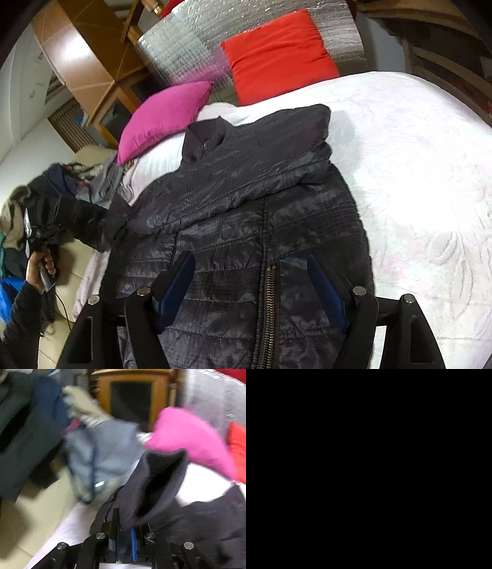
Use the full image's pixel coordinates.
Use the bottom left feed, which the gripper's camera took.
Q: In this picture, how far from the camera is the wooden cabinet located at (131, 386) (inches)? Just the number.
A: 23.2
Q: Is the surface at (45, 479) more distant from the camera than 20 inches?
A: Nope
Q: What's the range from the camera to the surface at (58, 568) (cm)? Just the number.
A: 4.3
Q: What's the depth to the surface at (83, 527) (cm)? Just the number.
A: 30.3
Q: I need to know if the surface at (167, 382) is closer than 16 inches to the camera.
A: Nope
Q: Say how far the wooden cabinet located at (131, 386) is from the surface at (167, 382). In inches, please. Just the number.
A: 7.9
